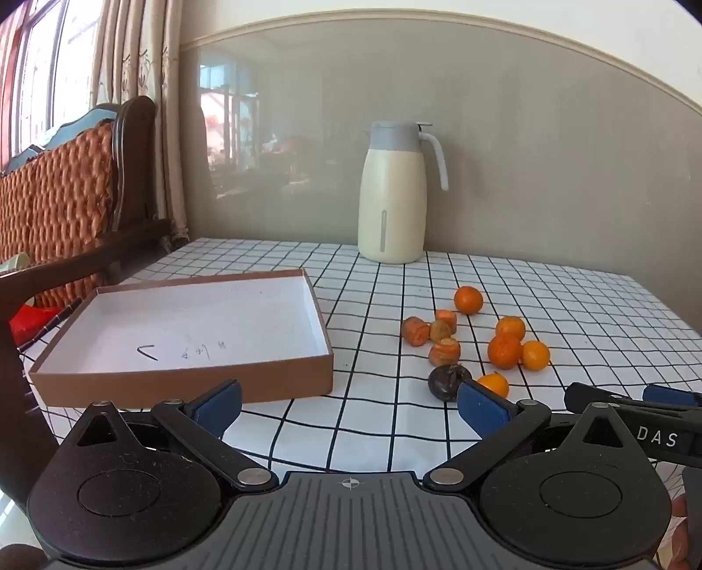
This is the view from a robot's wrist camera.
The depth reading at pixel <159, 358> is 12.9 in.
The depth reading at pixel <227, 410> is 4.6 in.
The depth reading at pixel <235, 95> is 25.5 in.
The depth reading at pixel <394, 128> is 20.6 in.
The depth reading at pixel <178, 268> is 23.1 in.
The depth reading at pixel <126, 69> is 21.7 in.
